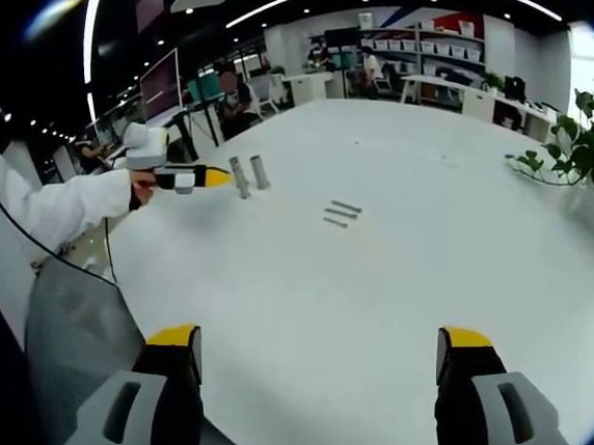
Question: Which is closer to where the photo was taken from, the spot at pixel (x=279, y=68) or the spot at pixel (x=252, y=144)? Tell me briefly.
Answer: The spot at pixel (x=252, y=144) is closer.

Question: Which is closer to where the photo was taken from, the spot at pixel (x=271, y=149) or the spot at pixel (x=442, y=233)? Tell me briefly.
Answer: The spot at pixel (x=442, y=233) is closer.

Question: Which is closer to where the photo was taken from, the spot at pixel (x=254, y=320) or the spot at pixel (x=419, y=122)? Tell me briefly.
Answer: The spot at pixel (x=254, y=320) is closer.

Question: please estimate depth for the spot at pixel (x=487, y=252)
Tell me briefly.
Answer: About 0.209 metres.

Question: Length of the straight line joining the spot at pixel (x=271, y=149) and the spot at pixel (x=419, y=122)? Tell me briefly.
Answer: Around 0.494 metres.

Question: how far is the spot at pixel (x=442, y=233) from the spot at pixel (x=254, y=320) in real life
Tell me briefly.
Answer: Roughly 0.262 metres in a straight line.

